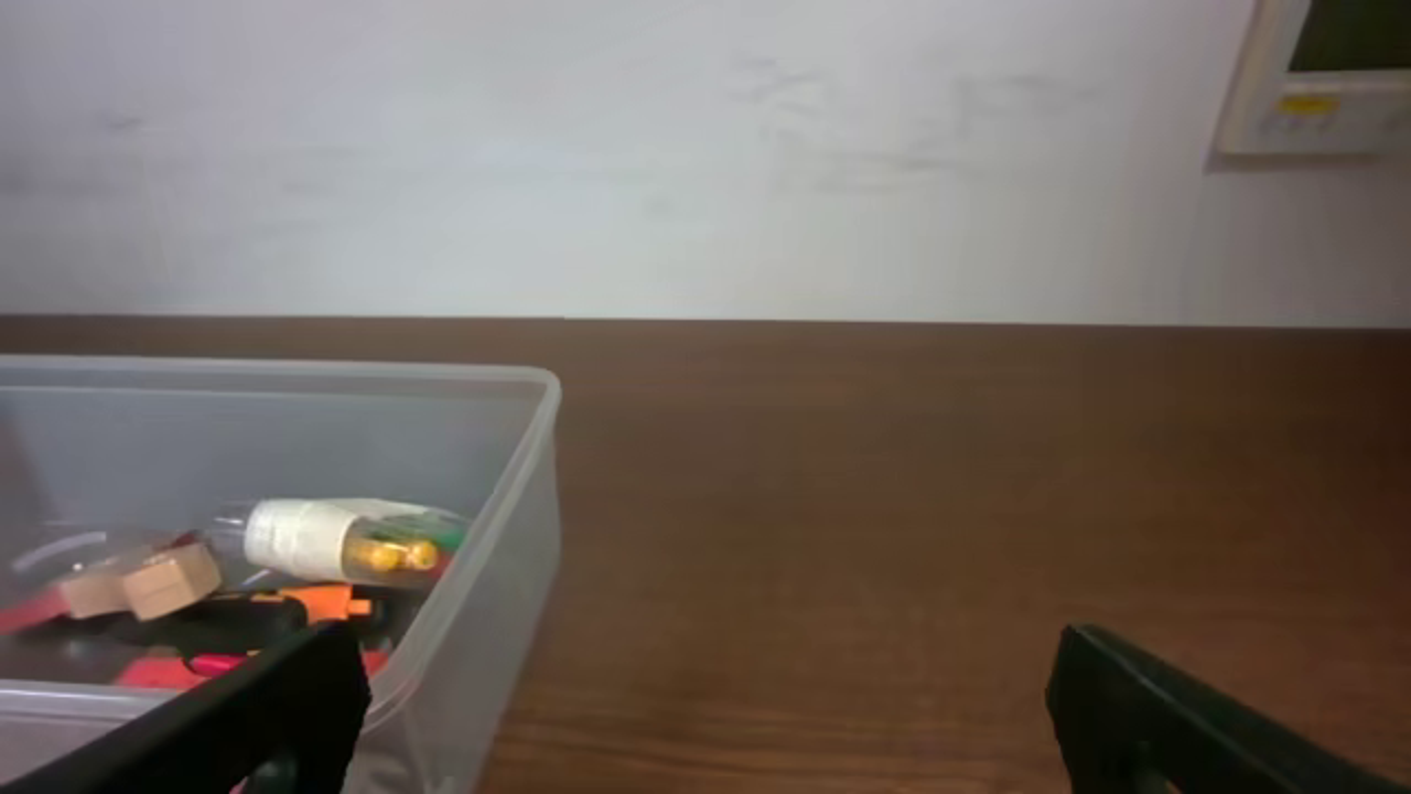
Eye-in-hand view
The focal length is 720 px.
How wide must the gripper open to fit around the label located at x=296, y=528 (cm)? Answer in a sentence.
A gripper closing on the label located at x=296, y=528 needs an opening of about 3.1 centimeters.
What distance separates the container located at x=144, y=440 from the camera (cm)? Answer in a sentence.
The distance between the lens and the container located at x=144, y=440 is 36.3 centimeters.
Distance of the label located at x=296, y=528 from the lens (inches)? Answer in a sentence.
The distance from the camera to the label located at x=296, y=528 is 11.7 inches.
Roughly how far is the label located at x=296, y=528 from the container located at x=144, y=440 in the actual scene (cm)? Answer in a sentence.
A string stretched from the label located at x=296, y=528 to the container located at x=144, y=440 would measure 13.6 centimeters.
